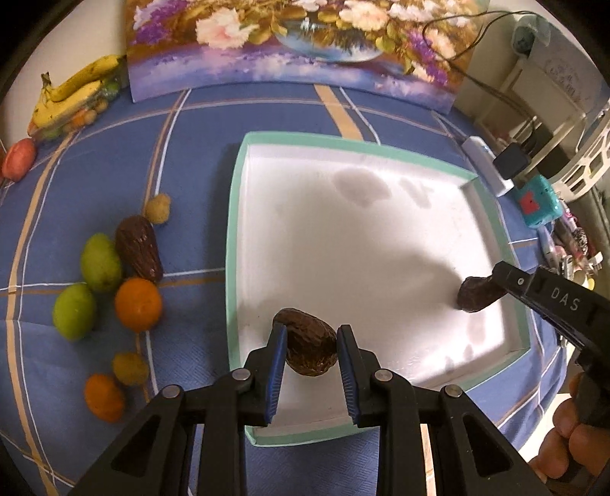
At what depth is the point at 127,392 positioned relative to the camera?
0.113 meters

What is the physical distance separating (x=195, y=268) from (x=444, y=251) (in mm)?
224

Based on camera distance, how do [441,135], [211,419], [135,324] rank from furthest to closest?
1. [441,135]
2. [135,324]
3. [211,419]

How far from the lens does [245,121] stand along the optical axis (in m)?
0.218

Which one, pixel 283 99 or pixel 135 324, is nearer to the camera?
pixel 135 324

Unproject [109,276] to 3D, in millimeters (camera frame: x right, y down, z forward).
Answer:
(-137, 6, 119)

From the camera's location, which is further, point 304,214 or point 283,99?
point 283,99

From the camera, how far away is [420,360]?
163mm

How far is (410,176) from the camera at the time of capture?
0.762ft

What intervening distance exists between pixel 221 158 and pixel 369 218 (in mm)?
148

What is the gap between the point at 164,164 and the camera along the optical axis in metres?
0.180

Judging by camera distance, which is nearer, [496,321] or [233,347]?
[233,347]

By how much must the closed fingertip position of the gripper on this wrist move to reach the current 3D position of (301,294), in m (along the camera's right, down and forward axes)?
(-0.004, -0.016, 0.033)

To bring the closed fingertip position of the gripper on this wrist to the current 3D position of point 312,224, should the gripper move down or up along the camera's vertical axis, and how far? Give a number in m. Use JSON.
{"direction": "up", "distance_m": 0.070}

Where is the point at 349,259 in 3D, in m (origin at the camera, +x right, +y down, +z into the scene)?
(0.032, -0.007, 0.180)

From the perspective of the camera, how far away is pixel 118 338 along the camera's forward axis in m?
0.126

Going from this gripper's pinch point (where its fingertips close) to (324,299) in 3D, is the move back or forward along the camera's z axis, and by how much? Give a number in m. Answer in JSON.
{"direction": "forward", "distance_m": 0.035}

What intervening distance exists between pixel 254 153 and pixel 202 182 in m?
0.053

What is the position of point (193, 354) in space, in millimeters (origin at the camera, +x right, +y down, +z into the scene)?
(-77, 58, 137)

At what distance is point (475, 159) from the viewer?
0.297m

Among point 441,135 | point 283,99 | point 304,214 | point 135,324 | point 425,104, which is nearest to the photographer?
point 135,324

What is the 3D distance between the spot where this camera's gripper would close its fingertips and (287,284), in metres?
0.043

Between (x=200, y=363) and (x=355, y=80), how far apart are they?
1.382 ft

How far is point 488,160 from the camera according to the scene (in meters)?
0.275

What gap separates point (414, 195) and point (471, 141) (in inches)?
9.09

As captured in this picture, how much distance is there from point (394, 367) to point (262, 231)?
14.4 cm

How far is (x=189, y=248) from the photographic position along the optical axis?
16.2 cm
